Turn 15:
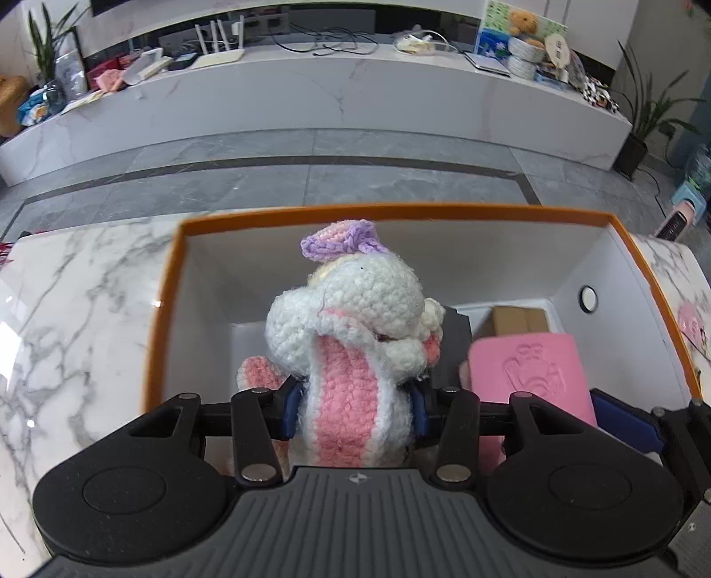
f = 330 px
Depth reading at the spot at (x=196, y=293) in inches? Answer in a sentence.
Measured from the camera, the spot at (x=196, y=293) is 6.8 in away.
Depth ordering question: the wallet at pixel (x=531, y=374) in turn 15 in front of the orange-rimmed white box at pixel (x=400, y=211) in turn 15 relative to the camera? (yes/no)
Yes.
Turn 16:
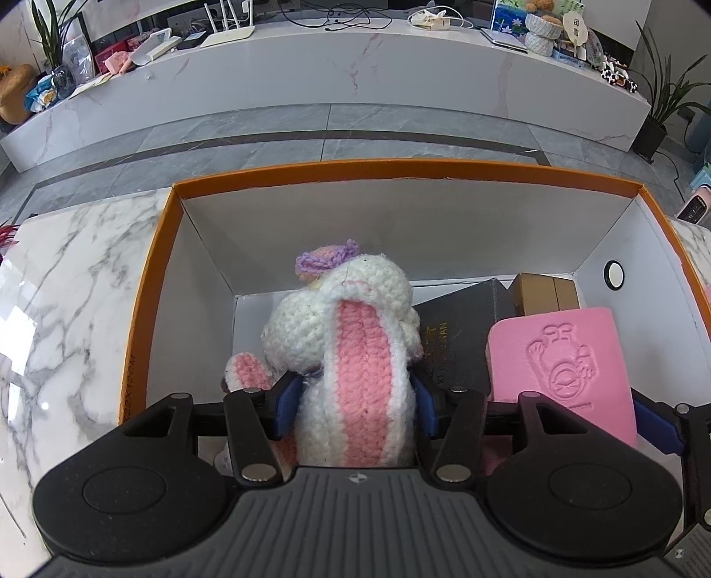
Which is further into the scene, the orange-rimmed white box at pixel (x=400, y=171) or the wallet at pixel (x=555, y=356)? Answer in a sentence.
Between the orange-rimmed white box at pixel (x=400, y=171) and the wallet at pixel (x=555, y=356), the one lying at greater depth is the orange-rimmed white box.
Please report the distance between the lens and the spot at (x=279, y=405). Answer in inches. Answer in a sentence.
The distance from the camera to the spot at (x=279, y=405) comes out to 3.9 in.
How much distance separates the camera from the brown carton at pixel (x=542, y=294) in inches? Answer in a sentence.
Judging by eye, the brown carton at pixel (x=542, y=294) is 6.8 in from the camera.
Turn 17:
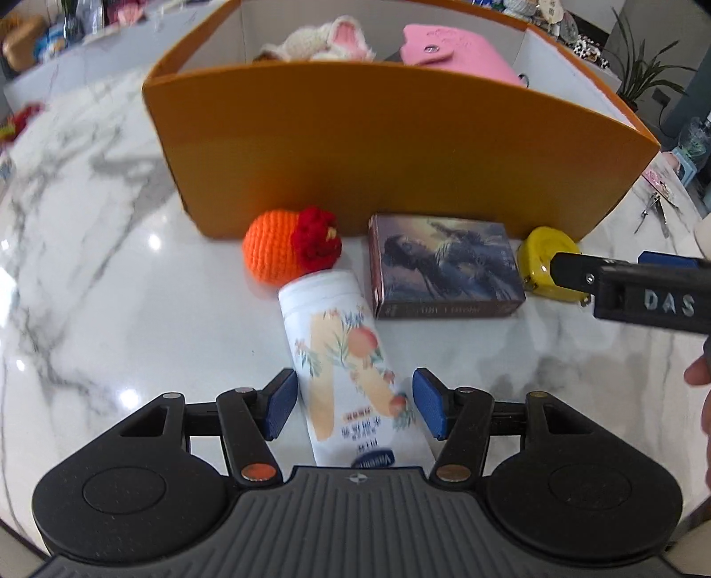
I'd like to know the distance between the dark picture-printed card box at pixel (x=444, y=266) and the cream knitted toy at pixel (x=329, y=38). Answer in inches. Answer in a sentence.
The vector from the dark picture-printed card box at pixel (x=444, y=266) to the cream knitted toy at pixel (x=329, y=38) has a length of 7.6 in.
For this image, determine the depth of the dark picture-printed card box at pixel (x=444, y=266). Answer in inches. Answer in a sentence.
The distance from the camera to the dark picture-printed card box at pixel (x=444, y=266) is 6.8 in.
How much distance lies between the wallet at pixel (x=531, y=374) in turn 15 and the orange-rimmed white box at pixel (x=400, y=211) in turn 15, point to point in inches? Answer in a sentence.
The wallet at pixel (x=531, y=374) in turn 15 and the orange-rimmed white box at pixel (x=400, y=211) in turn 15 sit about 4.1 in from each other.
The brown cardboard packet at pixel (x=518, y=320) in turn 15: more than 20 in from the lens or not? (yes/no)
No.
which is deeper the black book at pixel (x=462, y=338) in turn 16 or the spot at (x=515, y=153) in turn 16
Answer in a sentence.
Of the pair the black book at pixel (x=462, y=338) in turn 16 and the spot at (x=515, y=153) in turn 16, the one farther out is the spot at (x=515, y=153) in turn 16.
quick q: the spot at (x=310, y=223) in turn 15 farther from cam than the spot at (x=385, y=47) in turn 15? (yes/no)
No.
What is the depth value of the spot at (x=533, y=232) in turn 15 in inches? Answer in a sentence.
The camera sees the spot at (x=533, y=232) in turn 15 at a depth of 7.5 in.
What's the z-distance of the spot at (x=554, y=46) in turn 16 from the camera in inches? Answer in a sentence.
The spot at (x=554, y=46) in turn 16 is at a depth of 32.7 in.
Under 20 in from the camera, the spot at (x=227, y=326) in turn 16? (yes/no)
Yes.
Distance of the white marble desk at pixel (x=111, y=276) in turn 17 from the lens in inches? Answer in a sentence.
The camera sees the white marble desk at pixel (x=111, y=276) in turn 17 at a depth of 7.0 in.
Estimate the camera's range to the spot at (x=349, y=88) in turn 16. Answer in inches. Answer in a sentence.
The camera is separated from the spot at (x=349, y=88) in turn 16 by 40.3 in.
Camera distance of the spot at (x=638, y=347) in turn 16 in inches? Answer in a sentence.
The z-distance from the camera to the spot at (x=638, y=347) in turn 16 is 6.7 in.
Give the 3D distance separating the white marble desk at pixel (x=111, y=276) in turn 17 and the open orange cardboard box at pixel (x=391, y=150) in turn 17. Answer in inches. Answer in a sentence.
As the crow flies, the white marble desk at pixel (x=111, y=276) in turn 17 to the open orange cardboard box at pixel (x=391, y=150) in turn 17 is 7.5 in.
